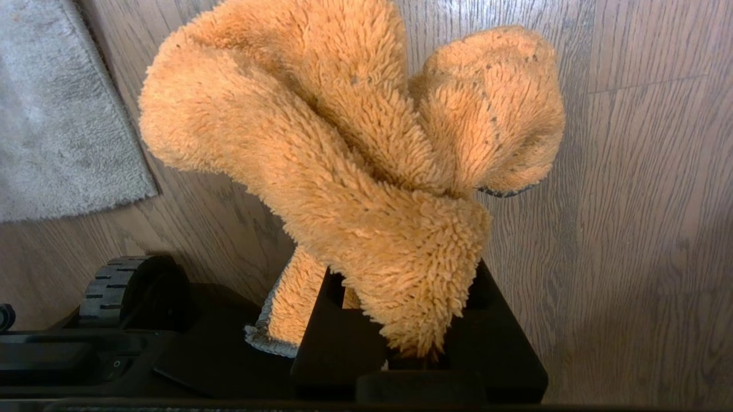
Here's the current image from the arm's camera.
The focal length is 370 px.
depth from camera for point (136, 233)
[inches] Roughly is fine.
20 inches
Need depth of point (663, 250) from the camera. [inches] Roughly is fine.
19 inches
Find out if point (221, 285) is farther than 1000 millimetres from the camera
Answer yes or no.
no
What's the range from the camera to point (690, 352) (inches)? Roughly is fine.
23 inches
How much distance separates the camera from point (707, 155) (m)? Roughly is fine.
0.43 metres
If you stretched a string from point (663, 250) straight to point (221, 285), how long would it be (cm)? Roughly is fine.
62 centimetres
